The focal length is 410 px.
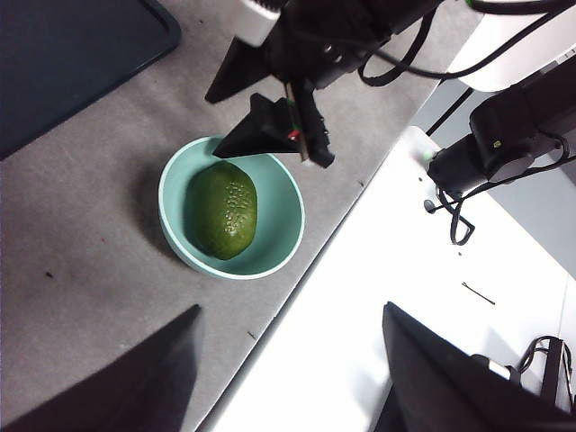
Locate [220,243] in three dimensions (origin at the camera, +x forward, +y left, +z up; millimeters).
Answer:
(323, 59, -21)

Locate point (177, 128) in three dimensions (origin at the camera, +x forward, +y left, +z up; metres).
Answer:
(0.385, 0.110, 0.083)

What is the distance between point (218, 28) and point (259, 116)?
20.9 cm

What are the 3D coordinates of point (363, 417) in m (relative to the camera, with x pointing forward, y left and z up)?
(0.373, -0.062, -0.183)

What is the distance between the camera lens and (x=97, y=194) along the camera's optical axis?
12.87 inches

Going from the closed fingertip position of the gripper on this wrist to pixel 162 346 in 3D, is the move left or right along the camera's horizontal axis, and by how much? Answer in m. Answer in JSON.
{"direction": "left", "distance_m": 0.031}

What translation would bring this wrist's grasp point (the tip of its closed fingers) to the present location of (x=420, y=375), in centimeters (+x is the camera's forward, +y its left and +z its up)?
(-3.2, -2.7, -0.6)

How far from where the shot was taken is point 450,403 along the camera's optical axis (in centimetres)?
7.9

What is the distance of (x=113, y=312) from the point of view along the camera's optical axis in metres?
0.30

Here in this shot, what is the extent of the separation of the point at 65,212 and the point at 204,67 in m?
0.21

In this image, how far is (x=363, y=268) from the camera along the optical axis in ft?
1.44

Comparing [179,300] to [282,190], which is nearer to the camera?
[179,300]

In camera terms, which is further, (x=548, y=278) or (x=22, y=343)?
(x=548, y=278)

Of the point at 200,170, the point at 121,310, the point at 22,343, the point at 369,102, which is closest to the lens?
the point at 22,343

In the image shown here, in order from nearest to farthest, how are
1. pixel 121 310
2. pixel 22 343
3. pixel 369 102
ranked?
pixel 22 343
pixel 121 310
pixel 369 102

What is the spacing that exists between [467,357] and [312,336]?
0.30m

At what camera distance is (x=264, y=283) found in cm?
37.1

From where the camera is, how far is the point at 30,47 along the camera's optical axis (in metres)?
0.34

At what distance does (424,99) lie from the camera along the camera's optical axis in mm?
602

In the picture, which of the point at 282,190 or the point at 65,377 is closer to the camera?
the point at 65,377

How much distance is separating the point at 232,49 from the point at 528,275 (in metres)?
0.51

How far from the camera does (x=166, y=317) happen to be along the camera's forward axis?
32.0 centimetres

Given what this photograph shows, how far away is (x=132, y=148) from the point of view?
0.35m

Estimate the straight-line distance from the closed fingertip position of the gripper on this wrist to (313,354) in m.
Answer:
0.27

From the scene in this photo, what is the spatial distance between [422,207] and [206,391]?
34.0cm

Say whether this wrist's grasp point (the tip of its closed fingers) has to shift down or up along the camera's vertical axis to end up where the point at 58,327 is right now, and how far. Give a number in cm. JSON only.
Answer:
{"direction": "down", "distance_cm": 4.7}

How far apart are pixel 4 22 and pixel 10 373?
0.912ft
